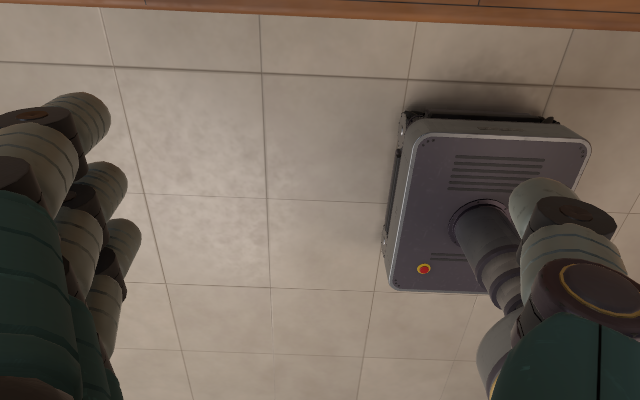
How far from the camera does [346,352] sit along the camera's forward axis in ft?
6.64

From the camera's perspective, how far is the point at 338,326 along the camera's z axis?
1.92 metres

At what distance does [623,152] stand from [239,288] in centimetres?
169.1

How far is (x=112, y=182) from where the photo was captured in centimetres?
18.9

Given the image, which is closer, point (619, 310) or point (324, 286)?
point (619, 310)

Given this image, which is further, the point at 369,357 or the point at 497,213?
the point at 369,357

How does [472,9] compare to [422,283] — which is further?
[422,283]

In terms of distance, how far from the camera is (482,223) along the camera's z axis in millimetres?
1115

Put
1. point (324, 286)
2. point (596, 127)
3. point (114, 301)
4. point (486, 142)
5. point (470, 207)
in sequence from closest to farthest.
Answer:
1. point (114, 301)
2. point (486, 142)
3. point (470, 207)
4. point (596, 127)
5. point (324, 286)

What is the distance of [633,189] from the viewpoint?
147.6 cm

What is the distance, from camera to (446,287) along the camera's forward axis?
4.540ft

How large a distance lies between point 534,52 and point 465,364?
5.382ft

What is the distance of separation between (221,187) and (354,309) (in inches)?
35.35

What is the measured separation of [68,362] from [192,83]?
1351mm

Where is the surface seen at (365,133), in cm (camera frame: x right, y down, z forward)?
(16.8, -24.6, 136.9)

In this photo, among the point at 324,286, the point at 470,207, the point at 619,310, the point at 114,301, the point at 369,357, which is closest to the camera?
the point at 619,310

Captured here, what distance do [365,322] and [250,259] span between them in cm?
68.7

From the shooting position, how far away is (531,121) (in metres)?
1.22

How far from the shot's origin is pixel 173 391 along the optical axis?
2.23 metres

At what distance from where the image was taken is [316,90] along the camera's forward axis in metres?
1.29

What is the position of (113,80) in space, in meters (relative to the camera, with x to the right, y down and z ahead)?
(-0.714, -0.413, 1.281)

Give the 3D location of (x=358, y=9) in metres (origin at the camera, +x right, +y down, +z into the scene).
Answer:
(0.044, -0.217, 0.423)

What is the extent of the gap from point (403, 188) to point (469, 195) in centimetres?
20.9
